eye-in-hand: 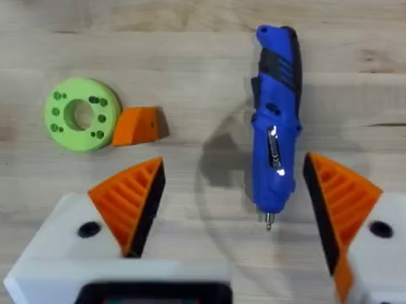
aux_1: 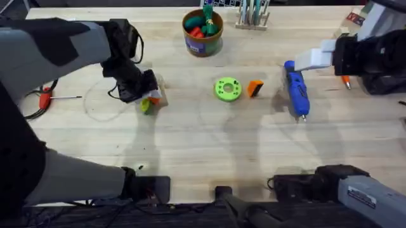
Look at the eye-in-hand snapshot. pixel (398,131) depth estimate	34cm
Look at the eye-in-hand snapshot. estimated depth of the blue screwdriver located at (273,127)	32cm
